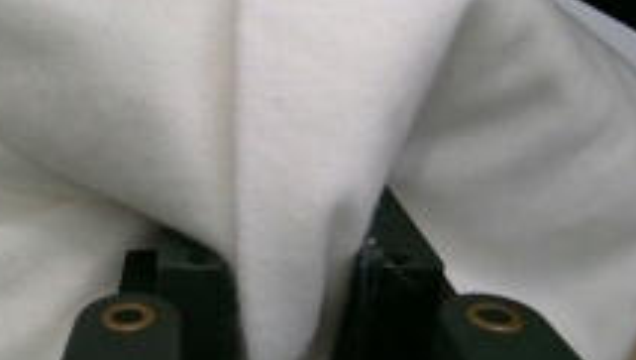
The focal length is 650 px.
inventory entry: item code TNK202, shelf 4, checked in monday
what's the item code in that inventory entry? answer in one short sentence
the item code is TNK202.
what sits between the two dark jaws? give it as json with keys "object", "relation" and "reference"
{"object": "white fabric", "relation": "between", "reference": "black gripper jaws"}
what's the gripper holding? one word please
fabric
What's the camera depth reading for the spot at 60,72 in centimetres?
8.3 centimeters.
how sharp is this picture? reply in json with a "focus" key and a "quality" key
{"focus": "a bit soft", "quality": "low resolution"}
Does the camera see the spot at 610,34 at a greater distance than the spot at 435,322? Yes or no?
Yes.
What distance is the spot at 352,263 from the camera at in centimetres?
8.6 centimeters.
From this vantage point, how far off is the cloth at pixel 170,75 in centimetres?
8.2 centimeters.
